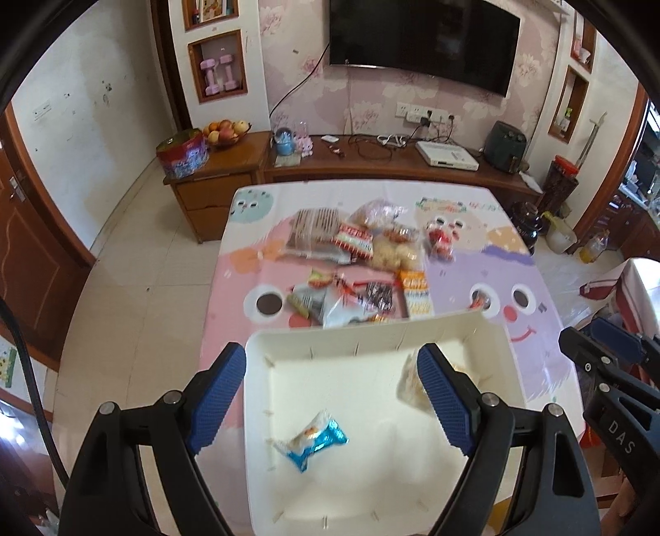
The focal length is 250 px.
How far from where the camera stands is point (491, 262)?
16.86 inches

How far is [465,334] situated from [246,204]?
0.493m

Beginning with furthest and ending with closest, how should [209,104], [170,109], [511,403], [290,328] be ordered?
[170,109], [209,104], [290,328], [511,403]

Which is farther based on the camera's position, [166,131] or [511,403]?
[166,131]

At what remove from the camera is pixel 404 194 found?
536 mm

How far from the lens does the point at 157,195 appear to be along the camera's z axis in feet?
5.522

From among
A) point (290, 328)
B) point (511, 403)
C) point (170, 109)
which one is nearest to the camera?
point (511, 403)

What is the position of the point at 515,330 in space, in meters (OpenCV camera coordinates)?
(0.321, 0.088, 0.344)

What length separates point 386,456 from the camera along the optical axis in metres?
0.254

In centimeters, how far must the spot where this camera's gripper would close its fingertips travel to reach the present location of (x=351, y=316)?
18.0

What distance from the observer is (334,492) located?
0.750ft

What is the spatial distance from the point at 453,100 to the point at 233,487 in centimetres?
182.3

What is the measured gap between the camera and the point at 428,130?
4.225 feet

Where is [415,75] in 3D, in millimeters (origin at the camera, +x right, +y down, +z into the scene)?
(482, -1132, 1002)

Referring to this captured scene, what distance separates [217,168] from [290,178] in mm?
367

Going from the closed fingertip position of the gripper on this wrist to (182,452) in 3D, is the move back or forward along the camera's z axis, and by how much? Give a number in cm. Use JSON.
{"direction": "back", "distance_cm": 8.2}

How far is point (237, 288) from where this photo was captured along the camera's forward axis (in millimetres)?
400

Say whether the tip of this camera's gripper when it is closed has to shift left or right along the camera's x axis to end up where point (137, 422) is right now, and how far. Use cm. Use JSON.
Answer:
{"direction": "left", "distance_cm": 6.3}

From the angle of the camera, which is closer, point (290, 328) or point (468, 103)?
point (290, 328)

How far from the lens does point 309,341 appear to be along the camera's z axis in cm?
29.0

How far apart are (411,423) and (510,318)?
0.837 feet

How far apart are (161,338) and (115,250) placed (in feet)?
3.136

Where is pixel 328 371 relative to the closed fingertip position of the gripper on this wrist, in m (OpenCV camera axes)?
(0.001, 0.087, 0.191)

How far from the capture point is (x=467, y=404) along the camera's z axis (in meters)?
0.068

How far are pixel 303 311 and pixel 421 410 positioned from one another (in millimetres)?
219

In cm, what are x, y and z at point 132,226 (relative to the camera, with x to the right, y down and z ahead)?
(-151.0, -41.2, 149.1)

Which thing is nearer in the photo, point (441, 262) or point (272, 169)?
point (441, 262)
